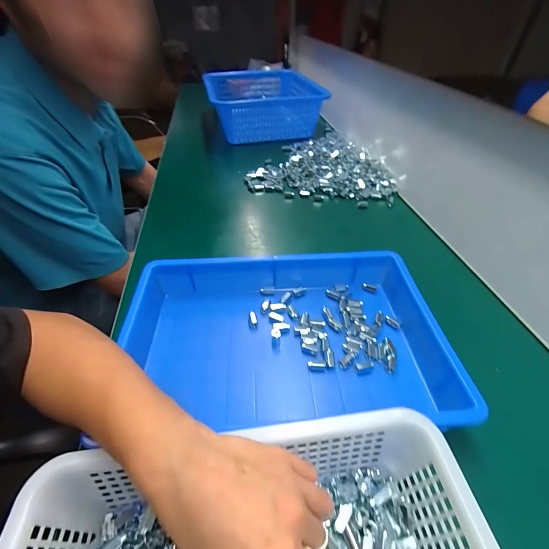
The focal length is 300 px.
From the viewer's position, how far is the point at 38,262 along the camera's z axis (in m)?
0.472

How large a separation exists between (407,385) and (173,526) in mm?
280

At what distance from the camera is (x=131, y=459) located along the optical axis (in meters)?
0.195

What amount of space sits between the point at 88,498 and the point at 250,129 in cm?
92.0

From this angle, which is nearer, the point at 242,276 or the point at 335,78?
the point at 242,276

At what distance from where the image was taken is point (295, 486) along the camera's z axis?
0.674ft

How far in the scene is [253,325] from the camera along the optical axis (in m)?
0.413

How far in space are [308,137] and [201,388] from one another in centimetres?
83.9

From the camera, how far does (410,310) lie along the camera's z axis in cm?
41.2

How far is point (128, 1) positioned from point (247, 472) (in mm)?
502

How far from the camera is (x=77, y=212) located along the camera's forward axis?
0.465m

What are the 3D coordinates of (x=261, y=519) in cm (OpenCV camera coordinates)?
(-0.8, 15.0, 18.1)

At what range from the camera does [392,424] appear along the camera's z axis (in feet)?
0.808

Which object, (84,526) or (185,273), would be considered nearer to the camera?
(84,526)

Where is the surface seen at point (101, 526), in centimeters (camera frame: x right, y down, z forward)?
(-14.6, 21.3, 25.1)

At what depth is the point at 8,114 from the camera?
398 millimetres

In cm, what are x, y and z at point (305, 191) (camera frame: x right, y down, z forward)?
(7.0, -18.8, 67.3)

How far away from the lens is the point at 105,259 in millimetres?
513

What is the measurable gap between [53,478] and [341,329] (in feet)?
1.064

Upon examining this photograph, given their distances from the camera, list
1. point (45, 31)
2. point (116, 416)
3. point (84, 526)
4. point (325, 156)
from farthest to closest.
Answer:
1. point (325, 156)
2. point (45, 31)
3. point (84, 526)
4. point (116, 416)

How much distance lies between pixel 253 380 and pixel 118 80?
47.8cm

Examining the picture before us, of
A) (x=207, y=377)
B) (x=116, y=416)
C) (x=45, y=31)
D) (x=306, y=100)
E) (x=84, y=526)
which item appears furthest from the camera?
(x=306, y=100)

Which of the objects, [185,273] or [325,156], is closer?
[185,273]
